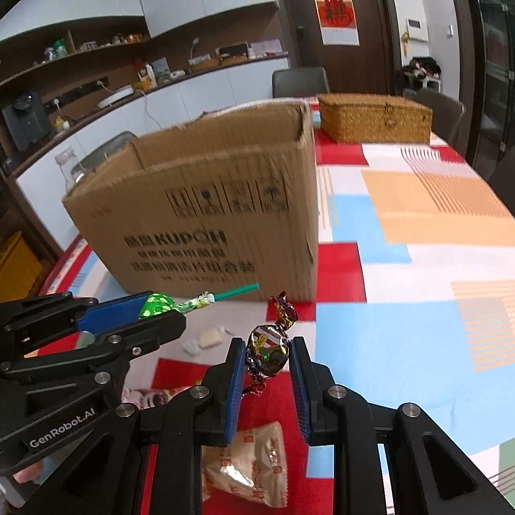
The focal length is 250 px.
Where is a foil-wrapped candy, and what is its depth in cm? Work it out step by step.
Pixel: (267, 353)
Edges: (248, 340), (288, 349)
Apparent span = √((288 − 248)² + (349 − 340)²) = 41 px
Actual span ≈ 1.9 cm
Depth = focal length × actual span / apparent span = 250 × 1.9 / 41 = 11.6 cm
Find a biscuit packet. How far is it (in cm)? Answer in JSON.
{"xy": [247, 464], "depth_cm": 12.6}
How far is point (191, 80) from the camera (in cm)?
144.9
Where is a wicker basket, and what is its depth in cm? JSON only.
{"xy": [374, 117], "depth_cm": 40.8}
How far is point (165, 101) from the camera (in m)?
1.37
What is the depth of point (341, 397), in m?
0.07
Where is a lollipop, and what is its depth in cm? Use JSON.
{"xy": [155, 305], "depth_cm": 13.6}
